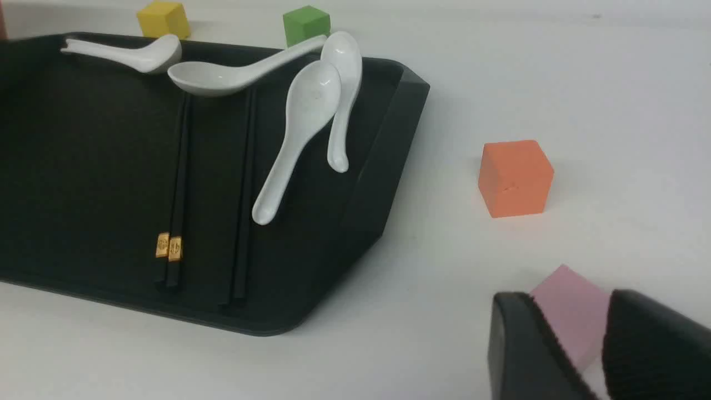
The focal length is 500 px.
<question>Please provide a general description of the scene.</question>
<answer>A black tray holding white spoons and dark chopsticks rests on a white surface. Several colored blocks, including yellow, green, orange and pink ones, lie around it. The dark fingers of a gripper are visible at the lower right.</answer>
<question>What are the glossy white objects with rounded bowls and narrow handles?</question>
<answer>They are white spoons.</answer>
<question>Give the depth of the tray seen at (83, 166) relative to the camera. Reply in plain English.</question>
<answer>Somewhere near 373 mm.</answer>
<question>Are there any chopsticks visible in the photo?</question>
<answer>Yes, there are.</answer>
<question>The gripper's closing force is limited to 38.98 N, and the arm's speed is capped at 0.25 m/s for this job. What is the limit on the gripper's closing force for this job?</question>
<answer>38.98 N</answer>
